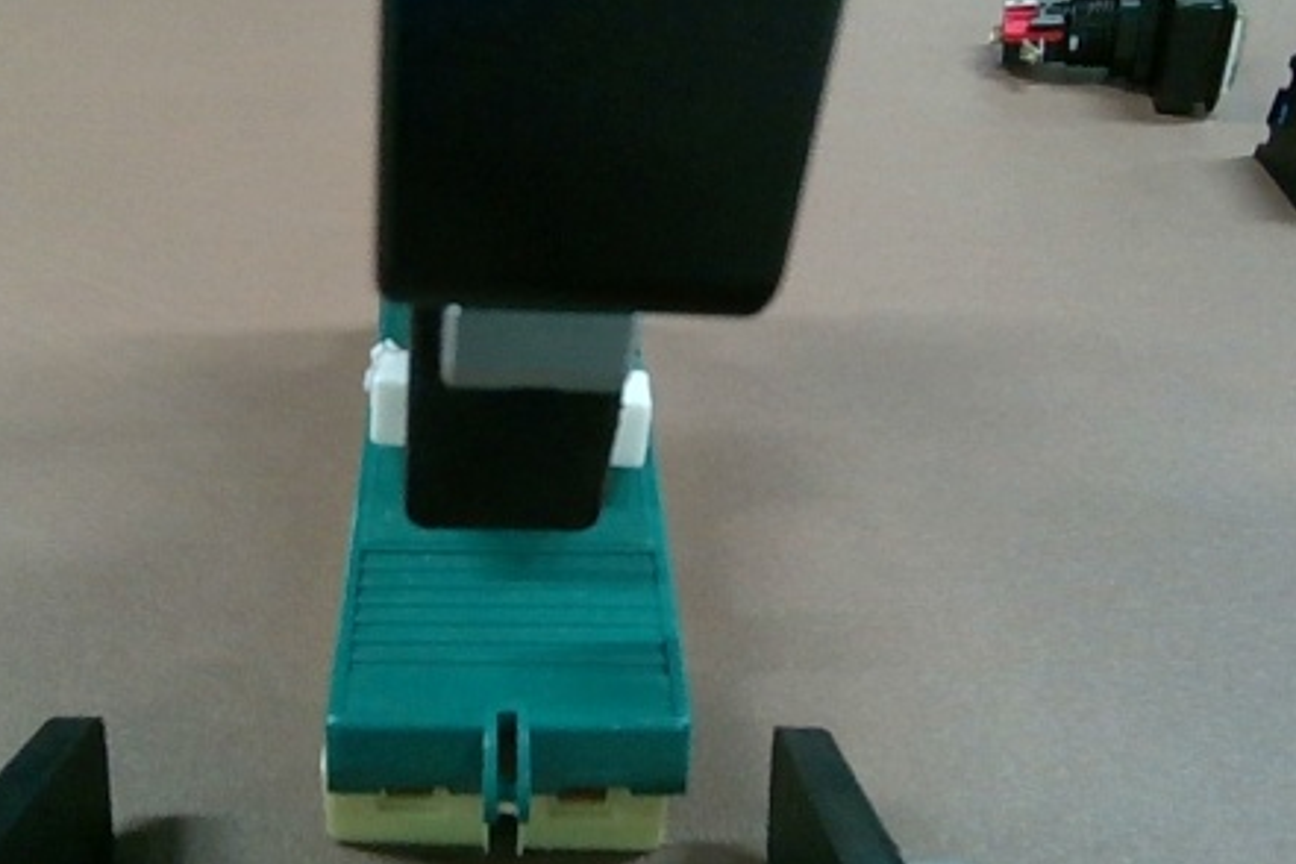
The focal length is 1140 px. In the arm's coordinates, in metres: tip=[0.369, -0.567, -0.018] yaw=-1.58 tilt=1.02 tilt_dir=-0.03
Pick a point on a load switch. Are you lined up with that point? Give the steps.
Load switch: at (506, 656)
Spot straight below the gripper: (440, 792)
Gap right in the image ≈ 0.010 m
Gap up in the image ≈ -0.006 m, ignoring height (the point only appears above the landing spot because of the viewpoint)
Image right, in the arm's axes = (cos(yaw), sin(yaw)) = (cos(-1.58), sin(-1.58)) = (-0.009, -1.000)
Image up, in the arm's axes = (-sin(yaw), cos(yaw)) = (1.000, -0.009)
Move = gap right × image right + gap up × image up = 0.010 × (-0.009, -1.000) + (-0.006) × (1.000, -0.009) = (-0.006, -0.010) m
New position = tip + move = (0.369, -0.567) + (-0.006, -0.010) = (0.363, -0.577) m
Distance to move = √((-0.006)² + (-0.010)²) = 0.012 m
Lined up (within 0.02 m)? 0.012 < 0.02, so yes
